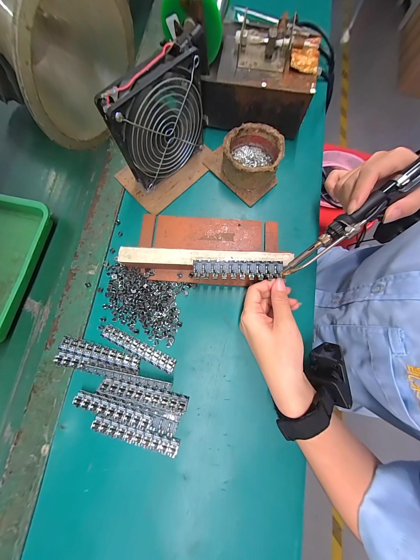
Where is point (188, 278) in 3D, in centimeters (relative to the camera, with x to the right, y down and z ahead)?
(-3.0, -0.3, 26.7)

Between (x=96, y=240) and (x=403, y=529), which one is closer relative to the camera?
(x=403, y=529)

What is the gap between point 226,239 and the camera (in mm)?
280

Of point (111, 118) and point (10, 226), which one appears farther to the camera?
point (10, 226)

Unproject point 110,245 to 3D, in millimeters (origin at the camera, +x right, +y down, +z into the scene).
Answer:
(-147, -51, 284)

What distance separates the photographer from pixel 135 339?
0.850ft

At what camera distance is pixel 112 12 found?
8.75 inches

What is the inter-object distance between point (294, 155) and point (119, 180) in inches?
11.28

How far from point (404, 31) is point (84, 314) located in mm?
2550

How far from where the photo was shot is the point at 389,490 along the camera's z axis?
17.9 cm

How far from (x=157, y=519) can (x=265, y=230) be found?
37.6 centimetres

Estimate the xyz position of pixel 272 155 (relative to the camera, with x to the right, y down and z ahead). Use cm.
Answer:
(9.9, -19.7, 30.3)

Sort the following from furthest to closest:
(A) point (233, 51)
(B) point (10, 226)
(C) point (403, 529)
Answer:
(B) point (10, 226)
(A) point (233, 51)
(C) point (403, 529)

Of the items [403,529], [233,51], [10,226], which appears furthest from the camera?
[10,226]

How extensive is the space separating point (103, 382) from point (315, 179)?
1.390 ft

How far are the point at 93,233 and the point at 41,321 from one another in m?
0.145

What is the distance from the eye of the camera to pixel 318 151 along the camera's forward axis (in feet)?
1.055

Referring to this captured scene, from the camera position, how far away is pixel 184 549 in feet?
0.702

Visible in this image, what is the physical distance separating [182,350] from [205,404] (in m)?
0.071

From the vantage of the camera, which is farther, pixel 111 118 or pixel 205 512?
pixel 205 512

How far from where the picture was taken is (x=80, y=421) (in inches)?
9.35

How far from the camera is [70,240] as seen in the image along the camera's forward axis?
300 mm

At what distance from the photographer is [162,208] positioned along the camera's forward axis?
296mm
